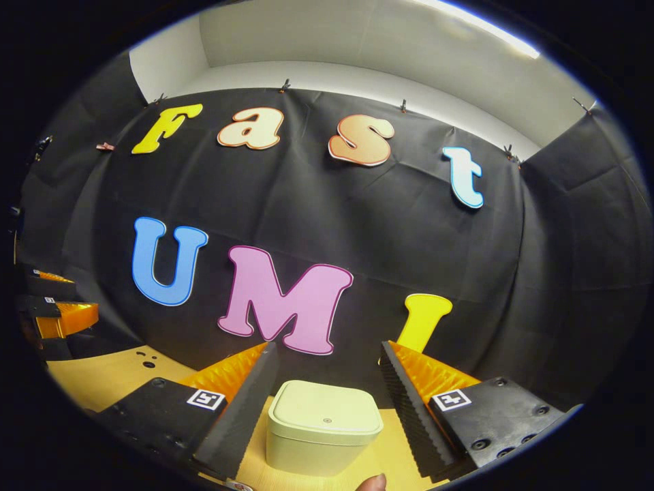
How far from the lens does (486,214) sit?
600mm

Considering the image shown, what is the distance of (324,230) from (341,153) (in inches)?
10.95

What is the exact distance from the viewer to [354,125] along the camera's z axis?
0.636m

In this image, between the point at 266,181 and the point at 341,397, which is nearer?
the point at 341,397

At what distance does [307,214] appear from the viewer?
58.9 centimetres

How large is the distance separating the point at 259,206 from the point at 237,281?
247mm

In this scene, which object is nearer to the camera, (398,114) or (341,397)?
(341,397)

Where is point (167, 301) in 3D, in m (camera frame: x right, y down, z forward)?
(-0.527, 0.201, 0.554)

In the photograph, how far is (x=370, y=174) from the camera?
60.1cm

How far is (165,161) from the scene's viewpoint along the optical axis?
550 millimetres

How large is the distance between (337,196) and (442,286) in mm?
427

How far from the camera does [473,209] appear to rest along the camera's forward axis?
0.600 metres

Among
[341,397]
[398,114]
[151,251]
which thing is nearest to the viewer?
[341,397]

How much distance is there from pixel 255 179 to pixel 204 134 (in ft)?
1.003

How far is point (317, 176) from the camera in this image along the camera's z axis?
1.983 ft

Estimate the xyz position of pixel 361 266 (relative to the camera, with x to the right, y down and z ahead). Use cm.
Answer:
(9.2, 6.5, 57.9)

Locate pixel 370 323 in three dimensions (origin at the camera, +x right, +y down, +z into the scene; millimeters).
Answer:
(123, 248, 569)

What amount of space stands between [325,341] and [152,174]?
84.7 cm

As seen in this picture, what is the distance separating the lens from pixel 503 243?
0.587 m

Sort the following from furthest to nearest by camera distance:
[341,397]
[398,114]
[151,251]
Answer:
[398,114]
[151,251]
[341,397]

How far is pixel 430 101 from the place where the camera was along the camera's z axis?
72.1 cm

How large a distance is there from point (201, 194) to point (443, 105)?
1115 mm
